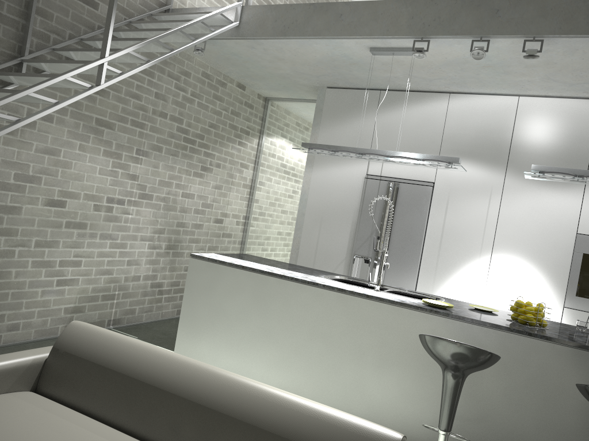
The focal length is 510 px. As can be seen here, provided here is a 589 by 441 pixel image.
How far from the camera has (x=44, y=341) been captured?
4.44 m

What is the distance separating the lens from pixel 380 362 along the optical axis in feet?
11.7

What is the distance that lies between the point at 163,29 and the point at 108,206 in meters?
1.75

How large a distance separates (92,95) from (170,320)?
8.81 ft

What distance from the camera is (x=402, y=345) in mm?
3507

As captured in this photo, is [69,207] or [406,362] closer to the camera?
[406,362]

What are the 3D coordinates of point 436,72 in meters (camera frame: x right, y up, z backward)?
(1.33, 1.40, -4.80)

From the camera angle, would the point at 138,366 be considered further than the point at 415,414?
No

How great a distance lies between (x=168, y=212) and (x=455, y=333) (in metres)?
3.48

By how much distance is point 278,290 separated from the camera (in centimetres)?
396

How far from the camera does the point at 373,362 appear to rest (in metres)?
3.59

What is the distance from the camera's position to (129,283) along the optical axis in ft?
17.4

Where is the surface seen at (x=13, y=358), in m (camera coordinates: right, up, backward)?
(-1.36, -0.67, -2.47)

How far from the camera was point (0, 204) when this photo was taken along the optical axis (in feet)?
12.9

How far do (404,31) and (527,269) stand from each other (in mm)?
2555

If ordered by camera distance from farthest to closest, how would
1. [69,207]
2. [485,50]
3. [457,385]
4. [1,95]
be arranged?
[69,207]
[485,50]
[1,95]
[457,385]

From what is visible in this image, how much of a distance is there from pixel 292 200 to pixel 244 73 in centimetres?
176

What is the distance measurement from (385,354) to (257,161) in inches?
162

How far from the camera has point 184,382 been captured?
2252mm

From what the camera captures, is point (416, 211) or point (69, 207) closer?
point (69, 207)

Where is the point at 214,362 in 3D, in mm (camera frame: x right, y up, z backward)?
(-657, -1166, -4178)

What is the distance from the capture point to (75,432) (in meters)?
2.13

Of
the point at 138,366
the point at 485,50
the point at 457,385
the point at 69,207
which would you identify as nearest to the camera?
the point at 138,366
